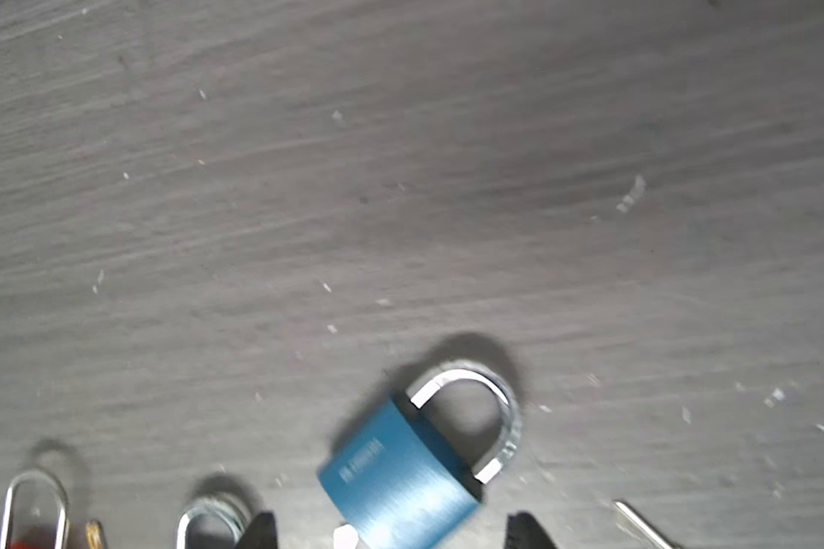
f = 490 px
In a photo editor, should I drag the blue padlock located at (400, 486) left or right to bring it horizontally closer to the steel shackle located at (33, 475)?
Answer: left
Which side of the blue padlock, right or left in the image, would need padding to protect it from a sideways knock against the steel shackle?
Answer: left
